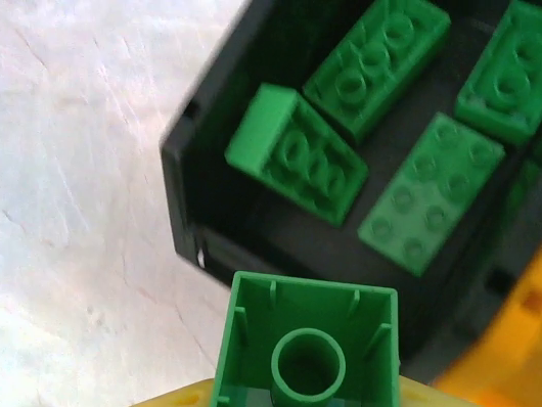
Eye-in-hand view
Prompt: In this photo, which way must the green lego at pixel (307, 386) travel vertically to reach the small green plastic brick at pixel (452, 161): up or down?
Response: Up

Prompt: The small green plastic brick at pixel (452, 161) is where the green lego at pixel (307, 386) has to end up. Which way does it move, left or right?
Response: Right

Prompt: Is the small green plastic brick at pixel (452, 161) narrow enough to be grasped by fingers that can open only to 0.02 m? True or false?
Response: False

